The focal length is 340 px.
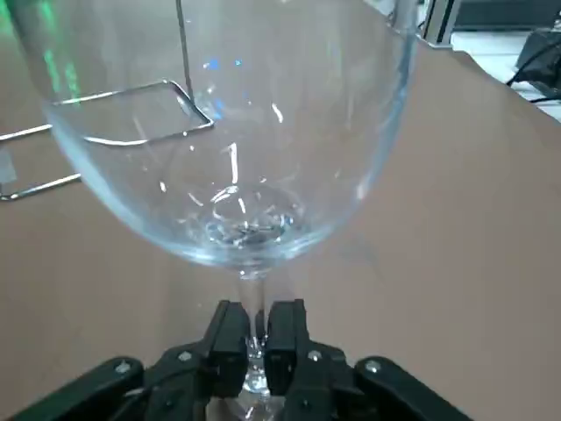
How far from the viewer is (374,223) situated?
0.269m

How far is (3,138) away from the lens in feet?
1.151

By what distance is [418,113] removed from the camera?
41.9 cm

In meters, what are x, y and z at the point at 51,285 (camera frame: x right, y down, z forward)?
(-0.150, 0.046, 0.218)

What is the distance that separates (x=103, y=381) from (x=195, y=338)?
0.358ft

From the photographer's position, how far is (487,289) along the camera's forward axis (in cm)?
22.2

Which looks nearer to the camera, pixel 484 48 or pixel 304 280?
pixel 304 280

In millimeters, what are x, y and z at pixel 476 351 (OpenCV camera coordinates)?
(109, 78, 190)

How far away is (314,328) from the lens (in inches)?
7.85

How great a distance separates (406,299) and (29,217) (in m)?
0.287

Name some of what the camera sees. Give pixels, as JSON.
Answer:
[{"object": "clear goblet", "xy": [237, 132]}]

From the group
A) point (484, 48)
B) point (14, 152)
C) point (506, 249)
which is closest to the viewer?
point (506, 249)

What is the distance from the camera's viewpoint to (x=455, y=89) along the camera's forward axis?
1.575 feet

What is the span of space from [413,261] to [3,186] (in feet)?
1.132

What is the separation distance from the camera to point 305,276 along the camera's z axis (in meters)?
0.228

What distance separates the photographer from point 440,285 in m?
0.224

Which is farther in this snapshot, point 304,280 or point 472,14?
point 472,14

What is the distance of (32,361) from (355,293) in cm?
18.7
